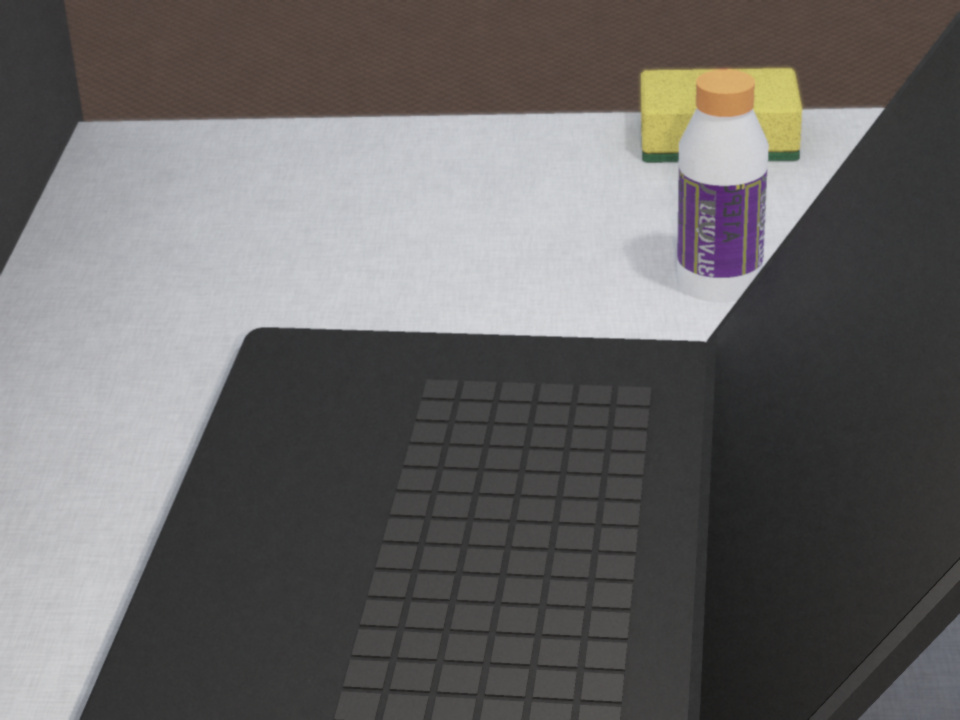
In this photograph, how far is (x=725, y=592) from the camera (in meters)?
0.780

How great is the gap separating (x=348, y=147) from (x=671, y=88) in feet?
0.670

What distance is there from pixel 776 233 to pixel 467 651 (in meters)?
0.404

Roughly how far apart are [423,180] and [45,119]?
235 millimetres

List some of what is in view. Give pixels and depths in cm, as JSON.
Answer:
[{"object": "laptop", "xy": [590, 495], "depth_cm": 87.4}]

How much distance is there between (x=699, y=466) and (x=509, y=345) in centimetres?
14.0

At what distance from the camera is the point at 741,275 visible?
1031mm

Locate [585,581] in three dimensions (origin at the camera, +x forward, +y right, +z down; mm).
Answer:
(824, 45, 94)

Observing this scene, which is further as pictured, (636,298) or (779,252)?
(636,298)

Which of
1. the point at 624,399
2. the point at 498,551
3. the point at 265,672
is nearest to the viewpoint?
the point at 265,672

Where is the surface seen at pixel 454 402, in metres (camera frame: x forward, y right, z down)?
(0.945, -0.012, 0.021)

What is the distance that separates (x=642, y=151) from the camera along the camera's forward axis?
1.182 m

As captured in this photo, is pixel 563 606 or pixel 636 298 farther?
pixel 636 298

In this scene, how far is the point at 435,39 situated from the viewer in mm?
3691

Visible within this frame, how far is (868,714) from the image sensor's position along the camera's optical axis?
76.6 cm

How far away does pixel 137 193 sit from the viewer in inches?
46.21

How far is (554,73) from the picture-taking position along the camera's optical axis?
353.6cm

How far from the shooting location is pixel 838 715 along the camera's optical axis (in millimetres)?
635
